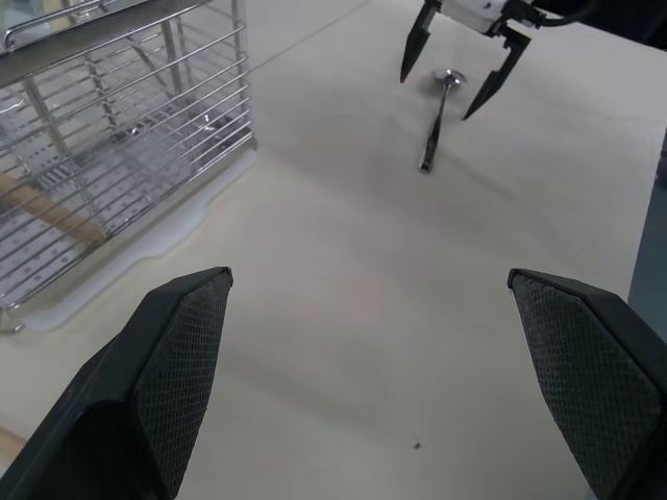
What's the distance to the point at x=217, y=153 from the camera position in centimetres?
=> 31.9
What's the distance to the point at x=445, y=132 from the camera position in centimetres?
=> 38.3
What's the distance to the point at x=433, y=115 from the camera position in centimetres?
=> 39.6
